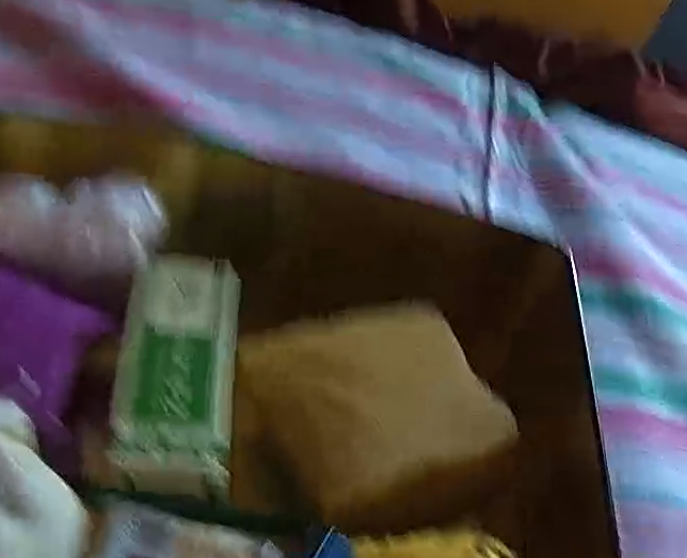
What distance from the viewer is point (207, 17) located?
0.374 meters

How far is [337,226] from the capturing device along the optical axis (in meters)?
0.225

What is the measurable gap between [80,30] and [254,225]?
19.4 centimetres

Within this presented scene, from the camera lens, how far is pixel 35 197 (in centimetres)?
20.0

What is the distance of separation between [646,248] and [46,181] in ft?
0.918

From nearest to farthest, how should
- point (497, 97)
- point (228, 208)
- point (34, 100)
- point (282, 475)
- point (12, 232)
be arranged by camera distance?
point (282, 475) → point (12, 232) → point (228, 208) → point (34, 100) → point (497, 97)

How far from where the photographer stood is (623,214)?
0.330 m

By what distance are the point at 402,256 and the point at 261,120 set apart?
126 millimetres

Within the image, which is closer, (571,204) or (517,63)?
(571,204)

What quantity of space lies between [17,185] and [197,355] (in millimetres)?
91

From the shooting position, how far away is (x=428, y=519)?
0.584 feet

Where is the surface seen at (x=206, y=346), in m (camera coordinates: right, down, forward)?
(-0.040, 0.018, 0.187)

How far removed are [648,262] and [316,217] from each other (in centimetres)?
17.4

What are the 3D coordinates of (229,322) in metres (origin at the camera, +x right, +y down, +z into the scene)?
(-0.034, 0.012, 0.194)

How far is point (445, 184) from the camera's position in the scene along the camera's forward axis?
0.309m

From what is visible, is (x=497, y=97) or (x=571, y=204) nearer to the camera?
(x=571, y=204)

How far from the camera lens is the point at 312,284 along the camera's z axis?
24.3 centimetres

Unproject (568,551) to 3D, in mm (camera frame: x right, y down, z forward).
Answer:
(58, 73, 158)

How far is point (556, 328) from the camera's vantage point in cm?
19.9

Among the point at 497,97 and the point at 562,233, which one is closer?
the point at 562,233

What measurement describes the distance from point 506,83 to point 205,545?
335 mm

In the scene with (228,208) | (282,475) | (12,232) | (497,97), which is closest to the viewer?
(282,475)

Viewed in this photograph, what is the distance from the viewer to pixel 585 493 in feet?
0.516
